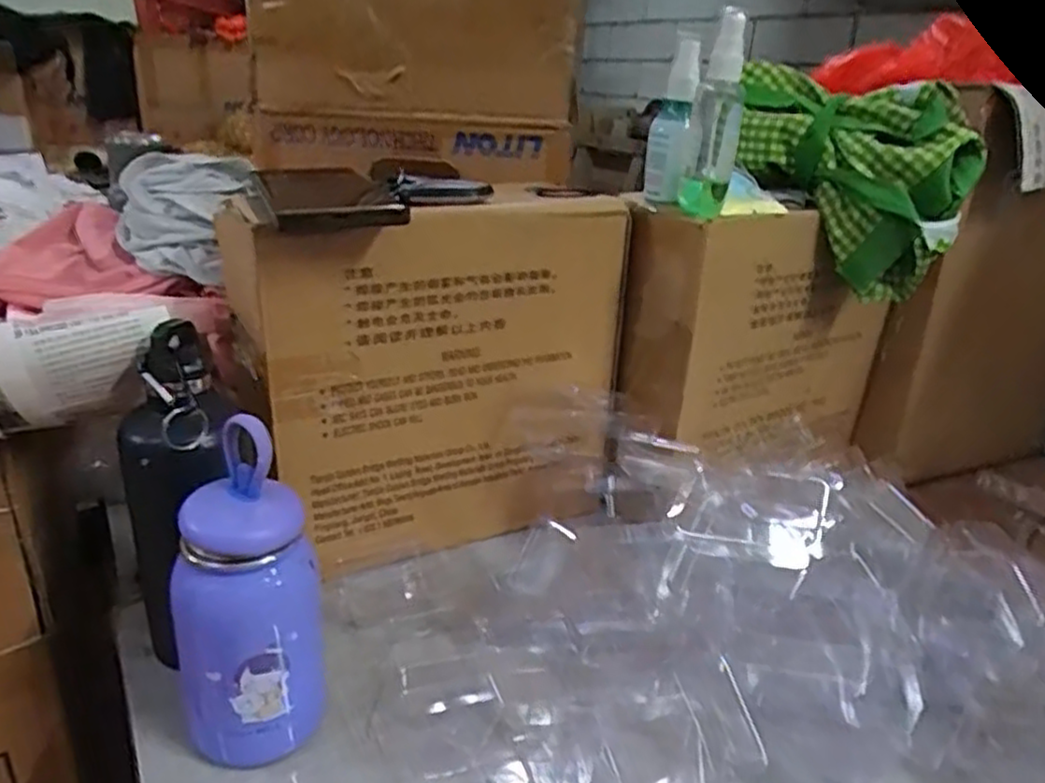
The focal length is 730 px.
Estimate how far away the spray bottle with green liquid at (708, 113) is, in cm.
53.6
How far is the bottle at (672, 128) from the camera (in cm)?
55.2
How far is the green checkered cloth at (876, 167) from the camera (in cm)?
60.4
